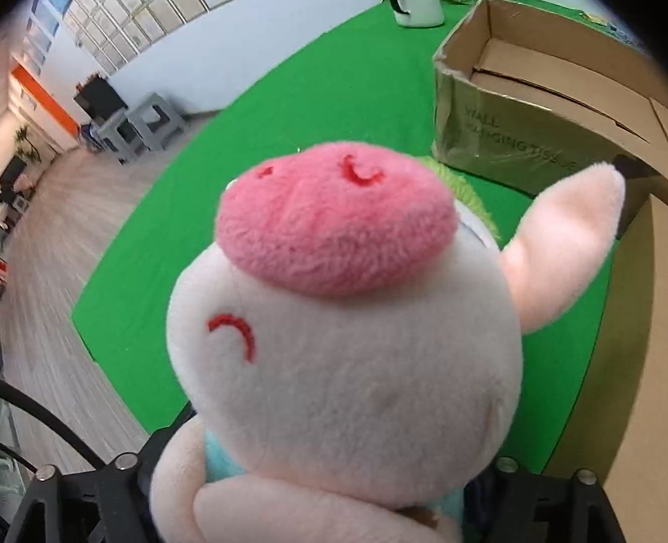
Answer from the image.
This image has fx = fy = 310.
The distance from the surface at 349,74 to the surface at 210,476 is 18 inches.
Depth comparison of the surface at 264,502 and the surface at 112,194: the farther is the surface at 112,194.
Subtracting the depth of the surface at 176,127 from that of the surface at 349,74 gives -65 inches.
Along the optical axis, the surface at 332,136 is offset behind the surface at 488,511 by 10 inches.
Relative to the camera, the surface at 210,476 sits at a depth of 2 inches.
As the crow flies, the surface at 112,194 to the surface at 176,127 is 29 inches.
